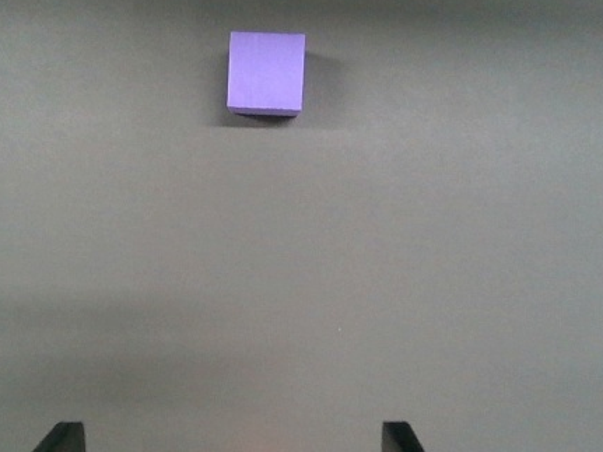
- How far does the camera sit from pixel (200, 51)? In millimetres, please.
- 497mm.
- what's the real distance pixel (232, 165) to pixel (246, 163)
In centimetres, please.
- 1.3cm.
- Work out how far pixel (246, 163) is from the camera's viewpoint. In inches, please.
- 20.1in.
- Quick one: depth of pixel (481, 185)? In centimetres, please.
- 52.7cm.
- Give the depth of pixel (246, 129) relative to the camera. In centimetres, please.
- 50.7cm.
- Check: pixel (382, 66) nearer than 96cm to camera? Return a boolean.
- True
